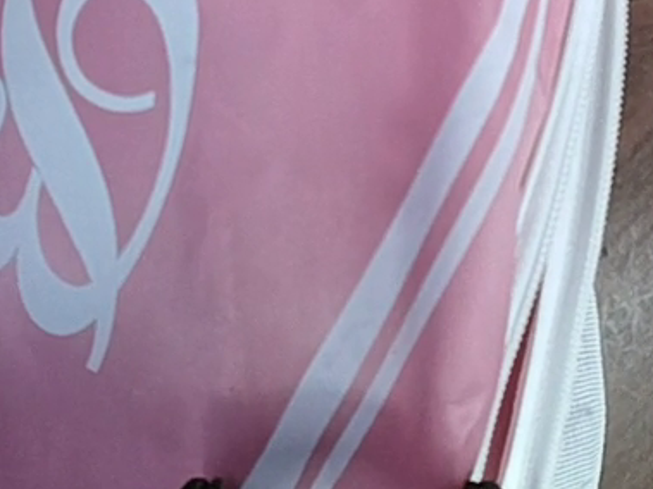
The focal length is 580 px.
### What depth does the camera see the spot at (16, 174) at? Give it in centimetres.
around 10.4 centimetres

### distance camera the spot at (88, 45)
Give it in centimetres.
around 10.2 centimetres

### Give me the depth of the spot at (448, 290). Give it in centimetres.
around 10.8 centimetres

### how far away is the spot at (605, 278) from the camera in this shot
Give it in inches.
around 4.9 inches

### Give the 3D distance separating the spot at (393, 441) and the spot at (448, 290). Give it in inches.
around 1.2 inches

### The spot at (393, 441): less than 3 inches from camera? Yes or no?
no

